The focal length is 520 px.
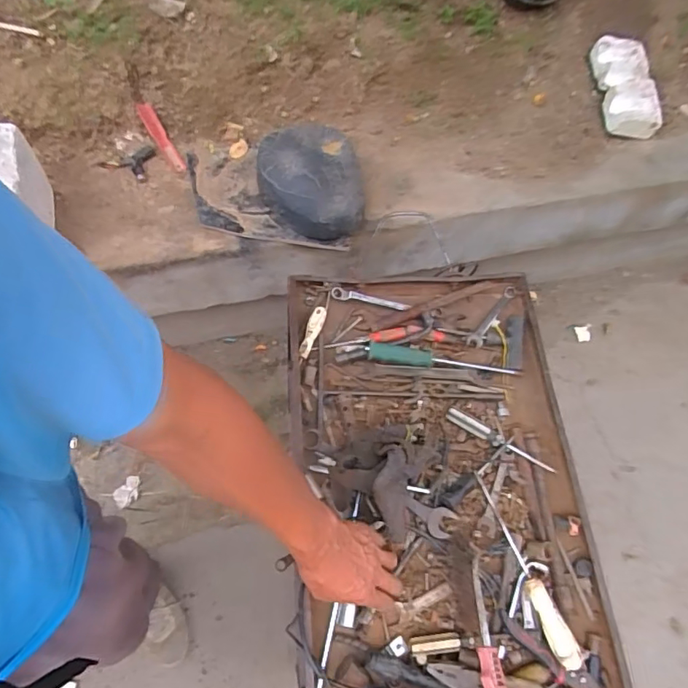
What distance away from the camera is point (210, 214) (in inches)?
46.66

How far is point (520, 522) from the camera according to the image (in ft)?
2.384

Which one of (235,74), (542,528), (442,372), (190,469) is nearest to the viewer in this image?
(190,469)

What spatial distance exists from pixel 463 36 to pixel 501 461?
1286 millimetres

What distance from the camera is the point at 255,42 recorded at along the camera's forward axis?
1.363 m

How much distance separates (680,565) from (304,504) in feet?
4.476

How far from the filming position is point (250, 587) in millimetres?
1258

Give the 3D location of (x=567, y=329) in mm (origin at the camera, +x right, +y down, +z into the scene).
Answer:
(735, -43, 1717)

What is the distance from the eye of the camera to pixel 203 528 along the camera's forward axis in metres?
1.320

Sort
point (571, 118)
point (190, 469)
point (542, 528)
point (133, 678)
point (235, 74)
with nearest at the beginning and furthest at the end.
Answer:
point (190, 469)
point (542, 528)
point (133, 678)
point (235, 74)
point (571, 118)

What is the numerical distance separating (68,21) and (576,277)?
1656 millimetres

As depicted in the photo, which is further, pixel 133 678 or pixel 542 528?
pixel 133 678

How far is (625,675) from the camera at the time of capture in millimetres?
640

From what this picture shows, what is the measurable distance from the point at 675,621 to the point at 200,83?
1826 mm

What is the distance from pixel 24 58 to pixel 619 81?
153.7 centimetres

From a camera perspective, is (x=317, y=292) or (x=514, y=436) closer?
(x=514, y=436)

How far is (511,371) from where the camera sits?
0.823 meters

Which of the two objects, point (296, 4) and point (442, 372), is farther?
point (296, 4)

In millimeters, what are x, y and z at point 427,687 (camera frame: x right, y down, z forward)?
(102, 421, 619)

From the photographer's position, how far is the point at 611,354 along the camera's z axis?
1.694 meters

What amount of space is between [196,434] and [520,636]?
516 mm

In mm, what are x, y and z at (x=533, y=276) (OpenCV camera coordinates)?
(638, -223, 1758)

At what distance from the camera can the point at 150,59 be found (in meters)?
1.289
